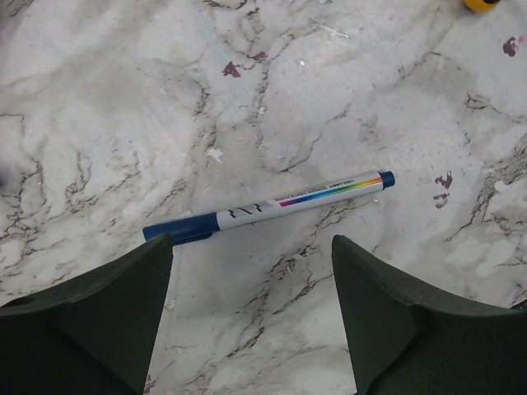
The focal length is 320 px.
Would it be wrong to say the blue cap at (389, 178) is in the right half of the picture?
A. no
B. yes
A
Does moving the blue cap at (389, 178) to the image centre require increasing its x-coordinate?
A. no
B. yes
A
